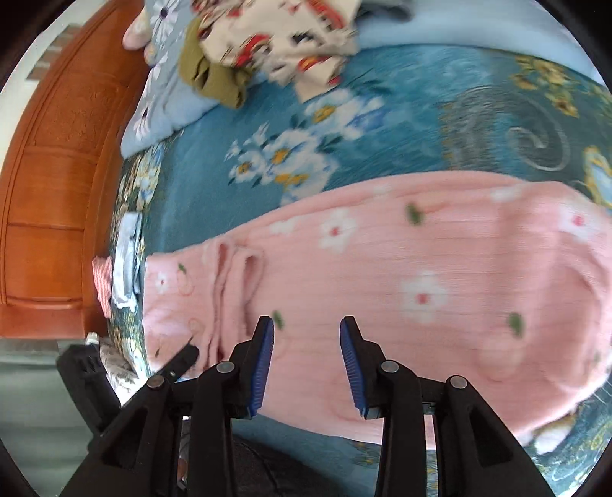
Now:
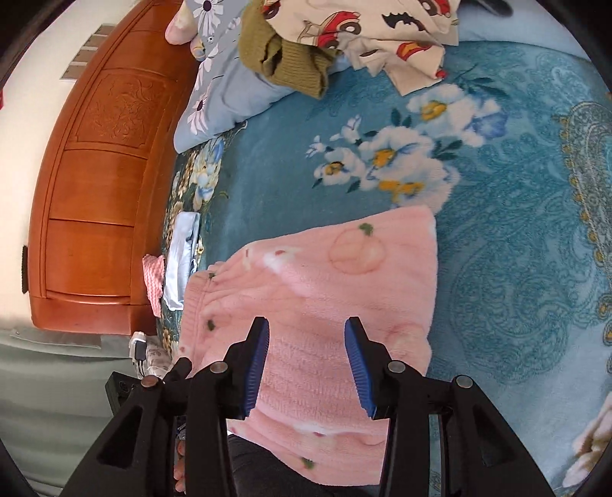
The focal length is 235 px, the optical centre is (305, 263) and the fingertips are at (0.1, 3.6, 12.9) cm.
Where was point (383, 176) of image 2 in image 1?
[278, 171]
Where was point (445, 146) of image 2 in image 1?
[328, 142]
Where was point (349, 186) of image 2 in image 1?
[253, 182]
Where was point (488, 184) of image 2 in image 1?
[361, 168]
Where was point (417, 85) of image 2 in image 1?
[314, 93]
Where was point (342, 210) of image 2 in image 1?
[248, 202]
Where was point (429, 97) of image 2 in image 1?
[323, 102]
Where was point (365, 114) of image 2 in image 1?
[272, 120]
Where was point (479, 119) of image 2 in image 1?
[361, 116]
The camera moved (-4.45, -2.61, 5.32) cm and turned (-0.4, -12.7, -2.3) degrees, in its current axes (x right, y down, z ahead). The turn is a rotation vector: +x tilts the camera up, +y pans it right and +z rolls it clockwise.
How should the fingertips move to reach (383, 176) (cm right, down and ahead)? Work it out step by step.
In image 1: (278, 171)
Lens distortion: too large to triangulate
Depth ≈ 21.0 cm
Right of the camera ≈ 7.6 cm
Down from the camera ≈ -8.5 cm
Offset = (right, down, depth) − fingertips = (7.6, -8.5, 21.0) − (0.1, 3.6, 12.9) = (7.5, -12.1, 8.1) cm
Between the fingers? no
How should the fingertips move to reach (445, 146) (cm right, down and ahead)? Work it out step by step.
In image 1: (328, 142)
Lens distortion: too large to triangulate
Depth ≈ 16.3 cm
Right of the camera ≈ 12.4 cm
Down from the camera ≈ -10.4 cm
Offset = (right, down, depth) − fingertips = (12.4, -10.4, 16.3) − (0.1, 3.6, 12.9) = (12.3, -14.0, 3.4) cm
Between the fingers? no
